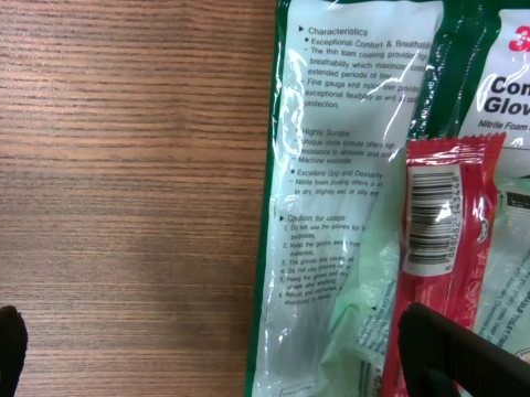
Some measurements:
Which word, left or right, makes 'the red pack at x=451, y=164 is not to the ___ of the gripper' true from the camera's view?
left

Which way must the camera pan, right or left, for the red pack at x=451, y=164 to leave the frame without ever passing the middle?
left

